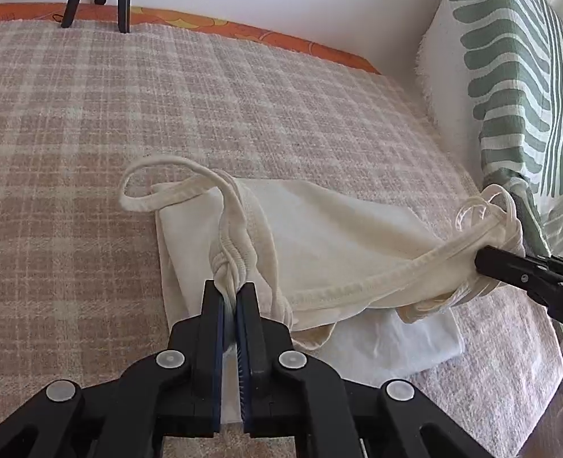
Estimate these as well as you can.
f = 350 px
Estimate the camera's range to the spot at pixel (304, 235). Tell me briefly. Around 235 mm.
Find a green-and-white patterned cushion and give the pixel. (509, 60)
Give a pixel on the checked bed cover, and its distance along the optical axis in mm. (36, 157), 189 mm
